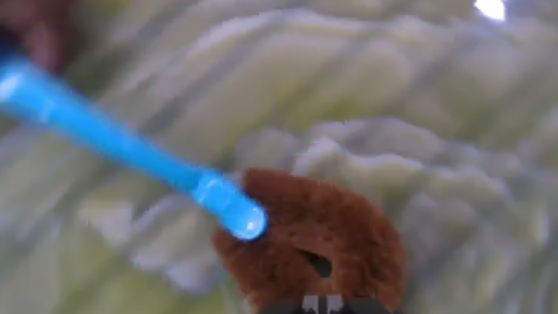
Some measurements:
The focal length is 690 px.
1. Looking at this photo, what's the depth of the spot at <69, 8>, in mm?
about 341 millimeters
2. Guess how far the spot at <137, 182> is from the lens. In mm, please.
about 377 millimeters
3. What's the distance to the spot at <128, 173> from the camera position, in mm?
about 377 millimeters
